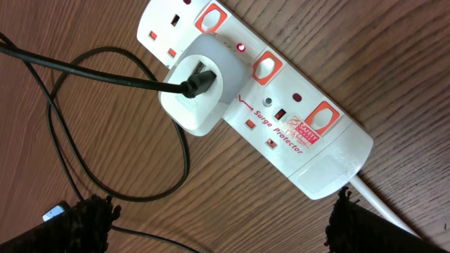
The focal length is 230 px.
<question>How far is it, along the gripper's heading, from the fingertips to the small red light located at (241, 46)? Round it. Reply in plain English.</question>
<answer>Along the gripper's pointing direction, the small red light located at (241, 46) lies ahead of the fingertips by 10cm.</answer>
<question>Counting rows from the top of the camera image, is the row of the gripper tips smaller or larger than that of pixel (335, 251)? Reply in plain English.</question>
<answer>The row number is smaller for the gripper tips.</answer>
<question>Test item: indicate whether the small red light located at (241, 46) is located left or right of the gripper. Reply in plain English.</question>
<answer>The side of the gripper that the small red light located at (241, 46) is on is the right.</answer>
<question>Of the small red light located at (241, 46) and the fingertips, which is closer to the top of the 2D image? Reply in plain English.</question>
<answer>The small red light located at (241, 46) is closer to the top edge than the fingertips.</answer>
